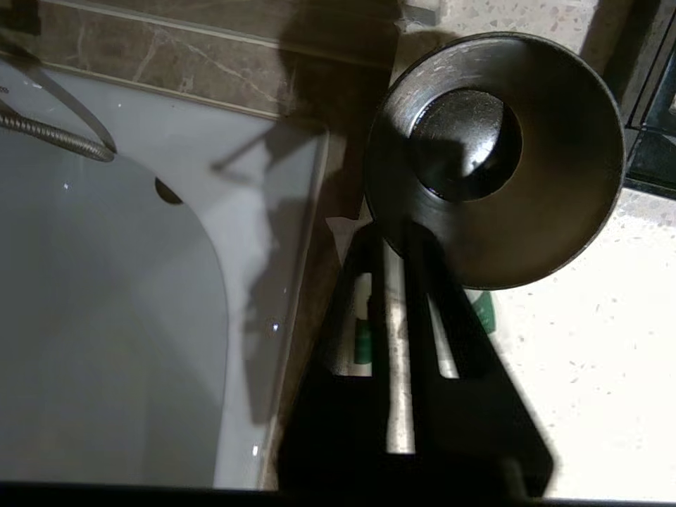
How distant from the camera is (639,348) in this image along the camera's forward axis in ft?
0.832

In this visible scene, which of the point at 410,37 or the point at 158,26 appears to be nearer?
the point at 410,37

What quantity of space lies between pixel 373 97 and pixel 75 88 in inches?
13.35

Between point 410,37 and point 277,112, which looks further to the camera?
point 277,112

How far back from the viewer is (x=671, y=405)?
259 millimetres

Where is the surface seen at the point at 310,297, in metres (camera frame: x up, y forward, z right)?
(-0.053, 0.547, -0.032)

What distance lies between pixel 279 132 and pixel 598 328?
0.371m

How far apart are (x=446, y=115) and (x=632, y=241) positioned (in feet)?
0.399

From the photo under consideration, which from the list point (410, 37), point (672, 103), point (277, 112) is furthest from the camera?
point (277, 112)

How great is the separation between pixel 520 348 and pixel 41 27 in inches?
24.28

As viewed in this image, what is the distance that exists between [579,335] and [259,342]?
399 millimetres

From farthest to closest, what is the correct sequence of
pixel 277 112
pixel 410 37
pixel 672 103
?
pixel 277 112 → pixel 410 37 → pixel 672 103

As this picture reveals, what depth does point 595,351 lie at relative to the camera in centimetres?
25.9

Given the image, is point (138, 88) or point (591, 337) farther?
point (138, 88)

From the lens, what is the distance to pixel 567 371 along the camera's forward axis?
0.871 feet

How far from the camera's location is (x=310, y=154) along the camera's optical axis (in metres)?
0.504

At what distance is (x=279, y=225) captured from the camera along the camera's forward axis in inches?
20.67

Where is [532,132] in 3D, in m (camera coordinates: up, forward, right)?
(0.059, 0.219, 0.095)

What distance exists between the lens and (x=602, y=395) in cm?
26.5

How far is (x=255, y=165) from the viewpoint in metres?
0.512

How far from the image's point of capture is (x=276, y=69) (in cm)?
50.3

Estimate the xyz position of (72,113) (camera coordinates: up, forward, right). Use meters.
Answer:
(0.161, 0.534, -0.304)

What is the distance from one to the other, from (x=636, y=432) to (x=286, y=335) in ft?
1.268
